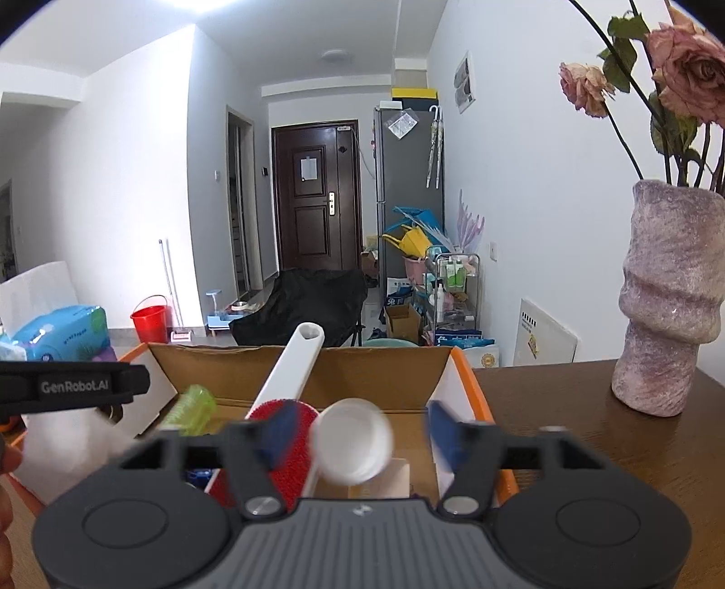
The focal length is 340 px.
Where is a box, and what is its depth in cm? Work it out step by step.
Position in the image: (401, 317)
Opposite edges: (385, 324), (420, 324)
Size in the image = 420 - 385 = 35 px
Real size ≈ 21.8 cm
Depth = focal length × real size / size in the image = 340 × 21.8 / 35 = 211.8 cm
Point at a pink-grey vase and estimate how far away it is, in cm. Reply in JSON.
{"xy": [653, 291], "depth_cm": 23.5}
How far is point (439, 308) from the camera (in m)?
1.811
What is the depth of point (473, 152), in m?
1.699
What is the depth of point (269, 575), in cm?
3.9
